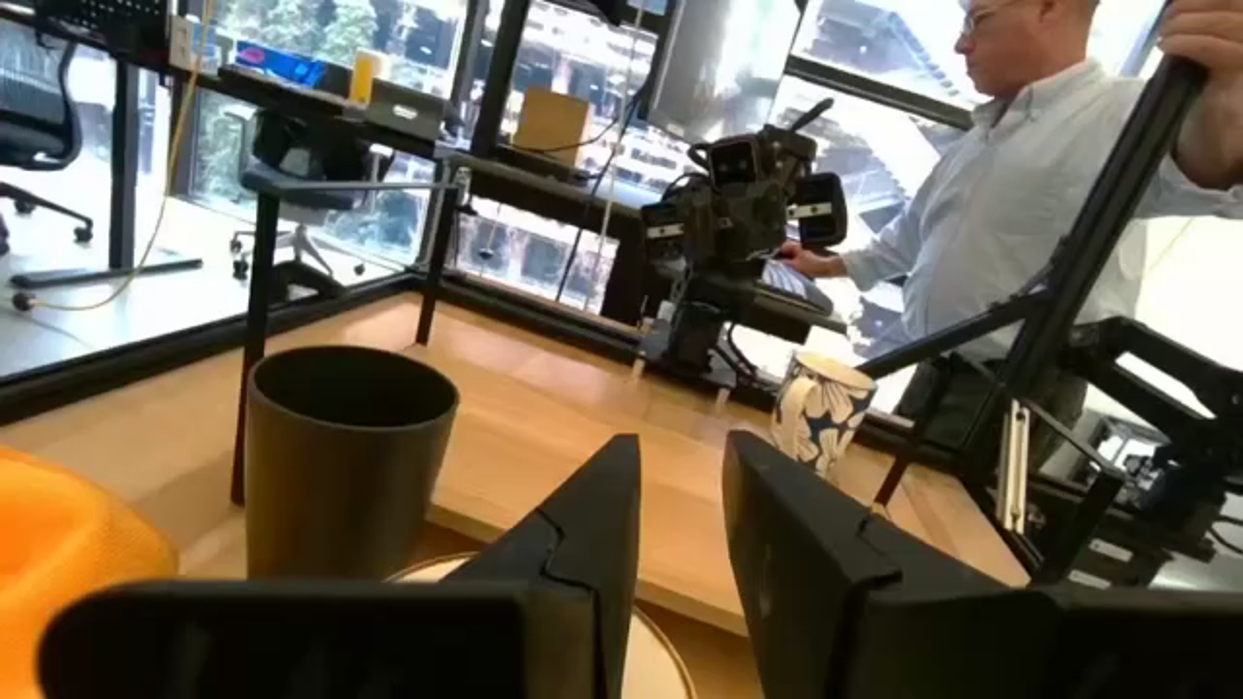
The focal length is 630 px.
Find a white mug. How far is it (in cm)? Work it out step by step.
Pixel: (826, 395)
Endpoints: (780, 396), (856, 431)
Size in pixels = sqrt((856 - 780)^2 + (431 - 396)^2) = 84 px
Physical size: about 4.9 cm
Depth = focal length * physical size / size in pixels = 630 * 4.9 / 84 = 36.8 cm
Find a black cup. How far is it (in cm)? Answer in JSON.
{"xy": [352, 406], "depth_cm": 27.7}
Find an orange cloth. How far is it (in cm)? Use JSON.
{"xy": [80, 546], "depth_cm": 23.2}
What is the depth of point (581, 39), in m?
2.104
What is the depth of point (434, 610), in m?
0.034
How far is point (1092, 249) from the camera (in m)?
0.670
